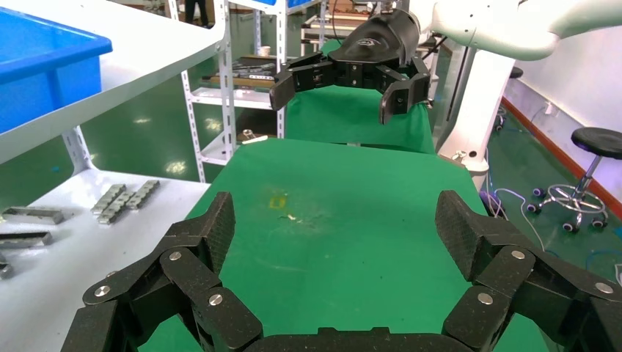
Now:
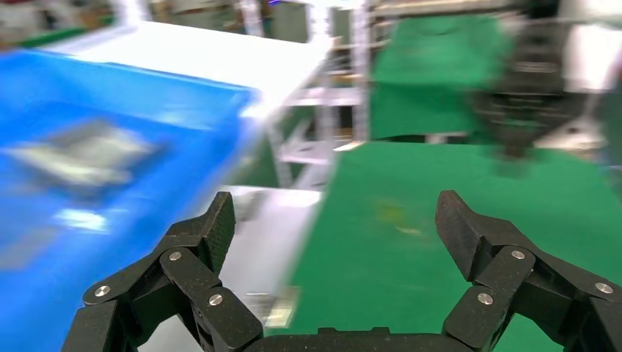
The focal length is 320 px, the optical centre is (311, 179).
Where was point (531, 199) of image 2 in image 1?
[405, 193]
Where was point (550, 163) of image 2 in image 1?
[428, 166]
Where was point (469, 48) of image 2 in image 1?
hidden
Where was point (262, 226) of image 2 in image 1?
[151, 213]
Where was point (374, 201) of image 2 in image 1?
[263, 189]
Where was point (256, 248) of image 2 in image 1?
[137, 235]
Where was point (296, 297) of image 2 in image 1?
hidden
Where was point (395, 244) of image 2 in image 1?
[274, 227]
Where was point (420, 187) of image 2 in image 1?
[310, 179]
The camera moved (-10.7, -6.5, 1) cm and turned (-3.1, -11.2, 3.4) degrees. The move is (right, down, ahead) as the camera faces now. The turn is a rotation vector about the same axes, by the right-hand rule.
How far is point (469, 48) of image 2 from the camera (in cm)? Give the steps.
Match in image 1: hidden, so can't triangulate
Estimated depth ≈ 157.5 cm
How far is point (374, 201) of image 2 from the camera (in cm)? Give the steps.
Match in image 1: (263, 189)
Lens distortion: small
Corrected for the turn = (263, 189) rotated by (3.1, 11.2, -3.4) degrees = (326, 173)
Shift in x = 326 - 374 = -48 px
Pixels from centre = 326 - 311 = 15 px
Depth = (focal length * move right - pixels from centre * move ahead) / shift = (320 * (-10.7) - 15 * 1) / (-48) = (-3424 - 15) / (-48) = -3439 / (-48) = 71.6 cm
